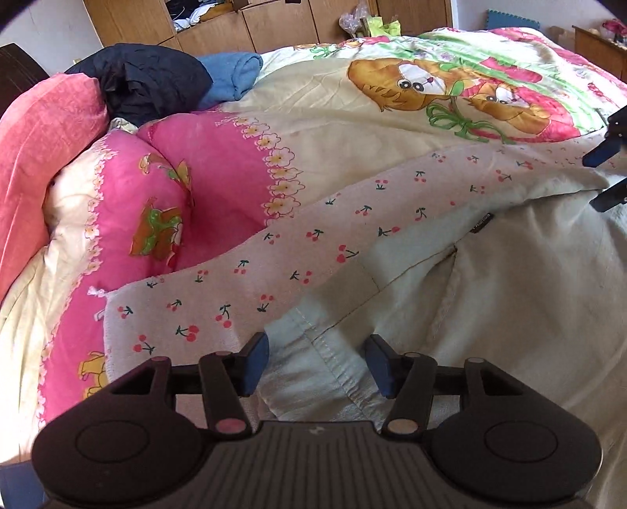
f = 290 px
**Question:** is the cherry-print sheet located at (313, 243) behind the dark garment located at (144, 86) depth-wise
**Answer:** no

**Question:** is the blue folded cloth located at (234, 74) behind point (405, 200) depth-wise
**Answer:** yes

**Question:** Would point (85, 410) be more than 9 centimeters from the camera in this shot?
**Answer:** no

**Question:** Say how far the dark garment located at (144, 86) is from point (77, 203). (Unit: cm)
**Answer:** approximately 19.6 centimeters

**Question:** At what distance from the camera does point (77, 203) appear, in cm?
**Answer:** approximately 29.1 centimeters

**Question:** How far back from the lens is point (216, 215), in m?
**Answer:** approximately 0.258 meters

